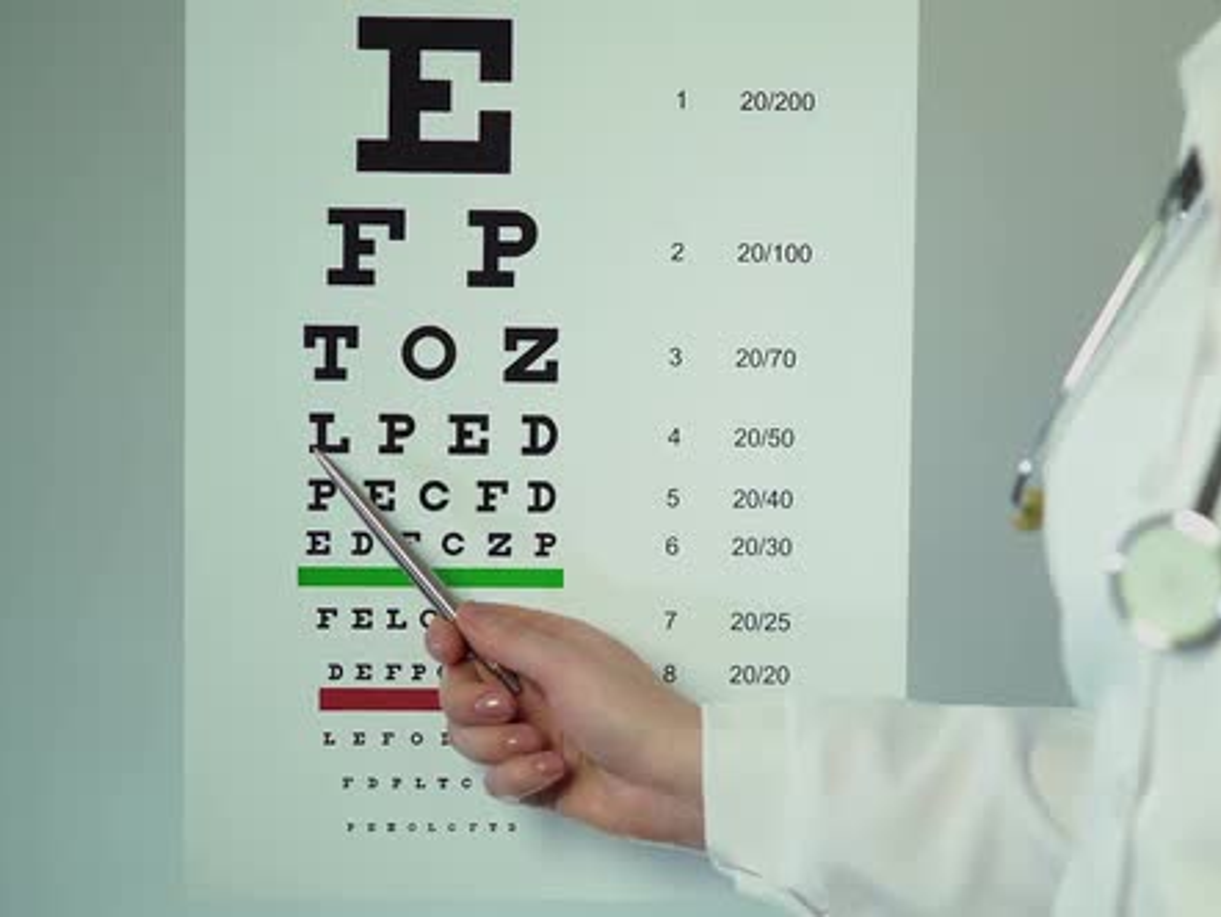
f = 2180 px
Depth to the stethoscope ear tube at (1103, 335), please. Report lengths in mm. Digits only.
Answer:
816
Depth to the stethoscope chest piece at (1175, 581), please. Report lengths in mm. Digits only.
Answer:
679
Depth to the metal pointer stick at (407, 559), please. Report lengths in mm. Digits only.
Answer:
940
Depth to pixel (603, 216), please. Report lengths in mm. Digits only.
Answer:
965
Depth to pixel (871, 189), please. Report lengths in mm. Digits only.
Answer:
966
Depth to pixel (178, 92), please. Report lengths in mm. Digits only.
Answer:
963
